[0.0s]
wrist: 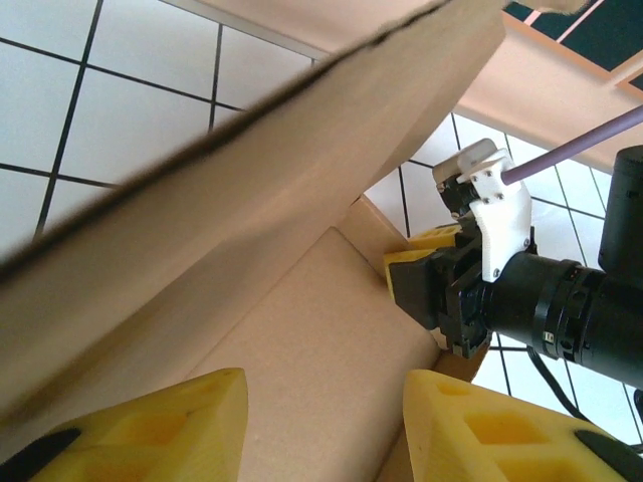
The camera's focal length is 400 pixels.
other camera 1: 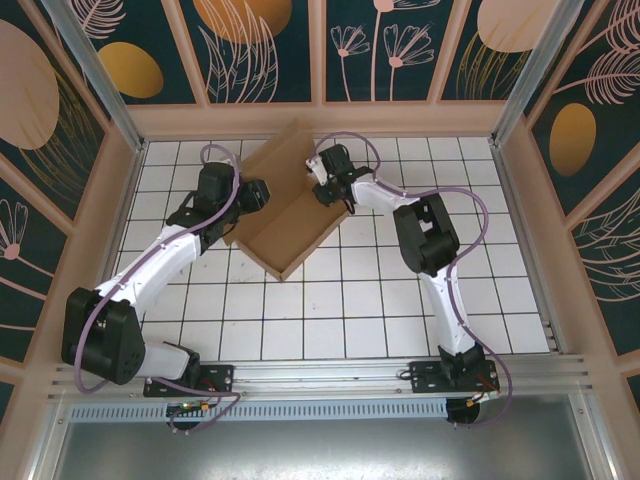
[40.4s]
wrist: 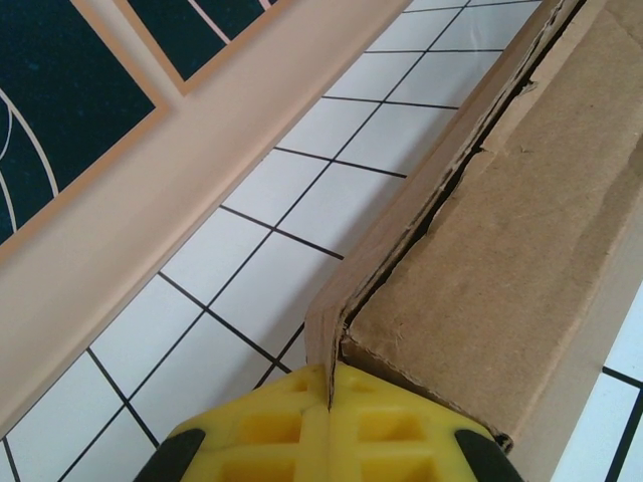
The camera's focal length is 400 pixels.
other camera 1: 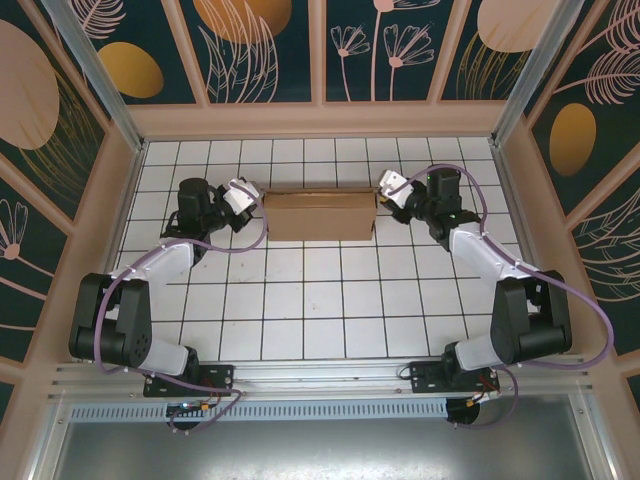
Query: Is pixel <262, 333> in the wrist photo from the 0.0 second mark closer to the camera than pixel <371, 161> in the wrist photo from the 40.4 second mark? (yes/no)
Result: Yes.
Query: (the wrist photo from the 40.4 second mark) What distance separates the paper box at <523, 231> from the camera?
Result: Approximately 10.4cm.
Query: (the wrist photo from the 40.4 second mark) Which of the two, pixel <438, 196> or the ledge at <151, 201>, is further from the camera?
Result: The ledge at <151, 201>.
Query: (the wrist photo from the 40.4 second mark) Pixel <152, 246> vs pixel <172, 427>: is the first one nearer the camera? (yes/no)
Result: No.
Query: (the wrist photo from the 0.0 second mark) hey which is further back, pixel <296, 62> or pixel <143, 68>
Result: Pixel <296, 62>.
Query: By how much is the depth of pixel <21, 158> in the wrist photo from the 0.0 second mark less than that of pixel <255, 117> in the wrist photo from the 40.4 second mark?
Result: 24.4cm.
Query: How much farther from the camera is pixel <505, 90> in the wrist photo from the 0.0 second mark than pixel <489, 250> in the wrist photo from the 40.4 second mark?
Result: 43.0cm.
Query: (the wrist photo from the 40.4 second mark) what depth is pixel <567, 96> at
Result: Approximately 12.7cm.
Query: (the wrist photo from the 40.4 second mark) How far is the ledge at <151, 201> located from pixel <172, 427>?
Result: Approximately 24.4cm.
